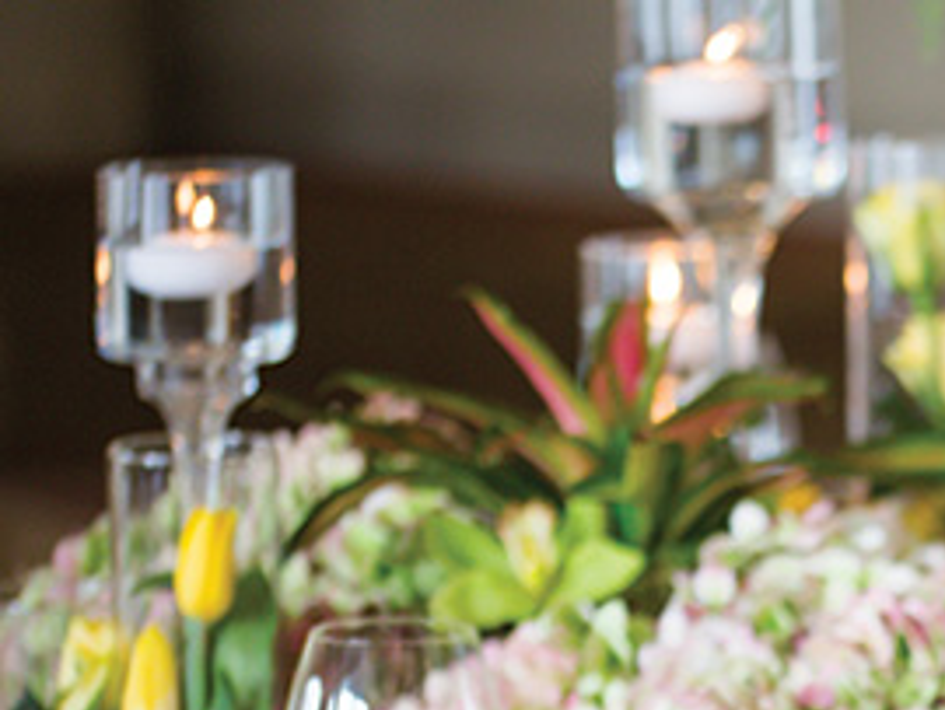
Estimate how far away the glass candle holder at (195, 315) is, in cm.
239.1
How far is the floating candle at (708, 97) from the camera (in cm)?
299.6
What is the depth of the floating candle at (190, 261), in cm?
238.2
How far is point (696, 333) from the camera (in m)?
3.244
